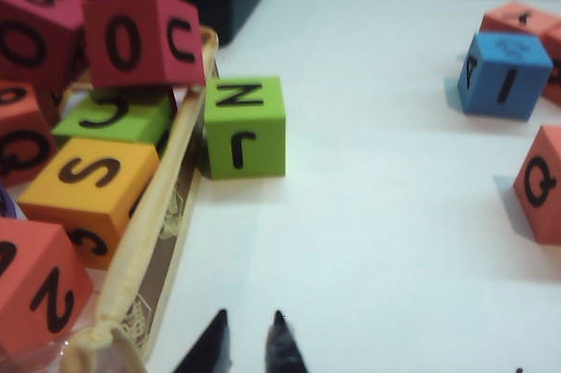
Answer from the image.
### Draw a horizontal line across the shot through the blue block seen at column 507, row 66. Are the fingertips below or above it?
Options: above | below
below

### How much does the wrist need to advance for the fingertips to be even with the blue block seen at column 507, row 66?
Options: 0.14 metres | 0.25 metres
0.25 metres

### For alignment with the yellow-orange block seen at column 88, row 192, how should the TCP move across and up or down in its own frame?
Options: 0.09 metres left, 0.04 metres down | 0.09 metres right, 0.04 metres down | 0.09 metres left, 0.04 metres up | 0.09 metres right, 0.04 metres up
0.09 metres left, 0.04 metres down

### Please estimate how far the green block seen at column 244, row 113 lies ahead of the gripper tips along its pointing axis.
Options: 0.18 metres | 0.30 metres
0.18 metres

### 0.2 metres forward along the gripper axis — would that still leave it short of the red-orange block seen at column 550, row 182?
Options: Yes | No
No

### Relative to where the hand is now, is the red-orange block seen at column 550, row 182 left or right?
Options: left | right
right

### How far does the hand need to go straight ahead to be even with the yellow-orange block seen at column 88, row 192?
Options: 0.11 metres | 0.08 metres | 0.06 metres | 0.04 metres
0.11 metres

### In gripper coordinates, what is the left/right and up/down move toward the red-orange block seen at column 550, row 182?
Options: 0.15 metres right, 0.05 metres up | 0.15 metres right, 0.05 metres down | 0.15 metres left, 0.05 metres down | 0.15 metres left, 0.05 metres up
0.15 metres right, 0.05 metres down

